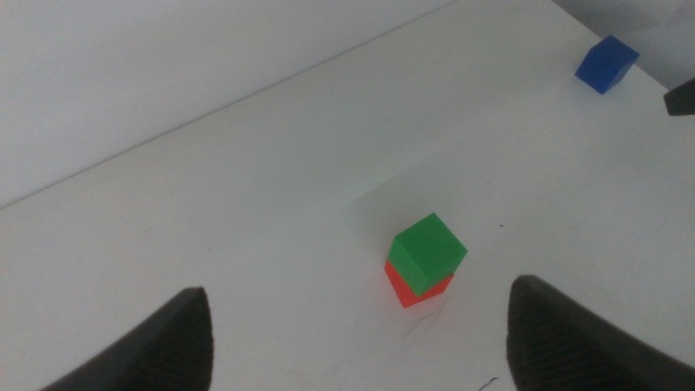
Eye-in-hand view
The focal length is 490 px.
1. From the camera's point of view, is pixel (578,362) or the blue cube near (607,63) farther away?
The blue cube near (607,63)
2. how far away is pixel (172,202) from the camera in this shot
Approx. 60.4 centimetres
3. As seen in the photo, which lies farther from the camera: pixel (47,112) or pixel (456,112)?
Pixel (456,112)
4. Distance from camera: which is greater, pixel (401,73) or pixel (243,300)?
Pixel (401,73)
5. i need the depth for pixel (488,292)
Approx. 54.4 centimetres
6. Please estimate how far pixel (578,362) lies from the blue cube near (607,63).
Approx. 72.6 centimetres
